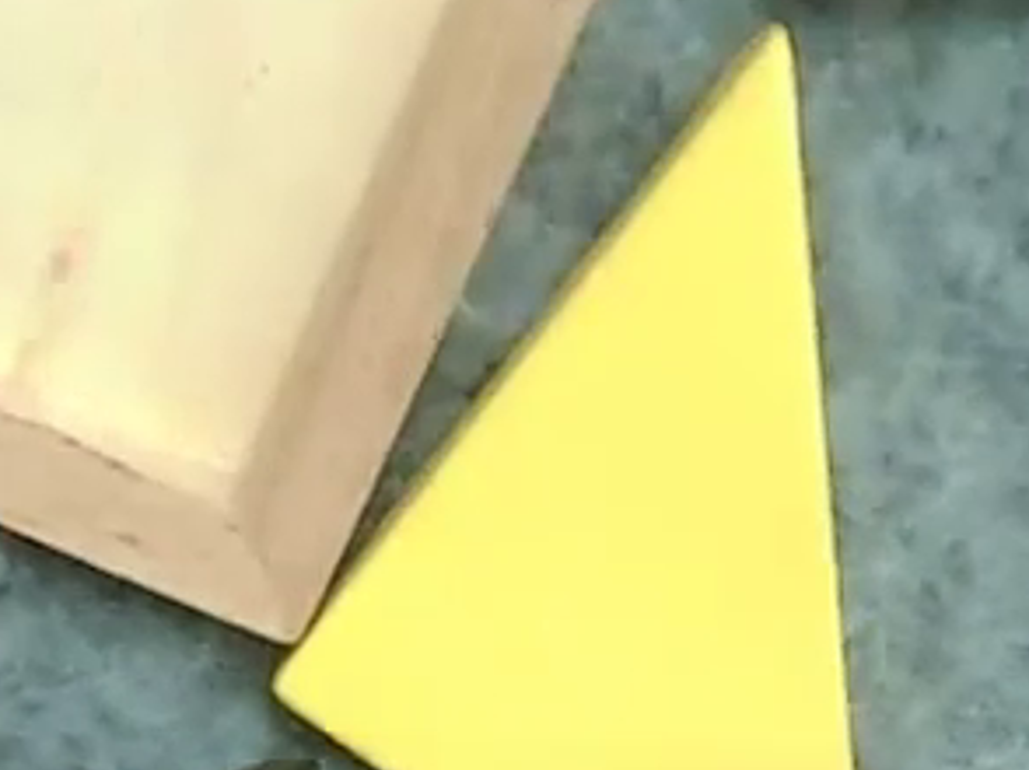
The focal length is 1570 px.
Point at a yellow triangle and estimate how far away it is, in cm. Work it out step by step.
Location: (579, 645)
Edges: (334, 604), (833, 564)
Size in the image = sqrt((833 - 334)**2 + (604 - 564)**2) = 501 px
Real size ~ 4.2 cm
Depth = focal length * real size / size in the image = 1570 * 4.2 / 501 = 13.2 cm
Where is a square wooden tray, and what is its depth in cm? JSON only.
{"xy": [5, 78], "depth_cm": 12.8}
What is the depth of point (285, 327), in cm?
13.2
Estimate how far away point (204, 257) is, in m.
0.132
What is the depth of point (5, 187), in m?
0.130
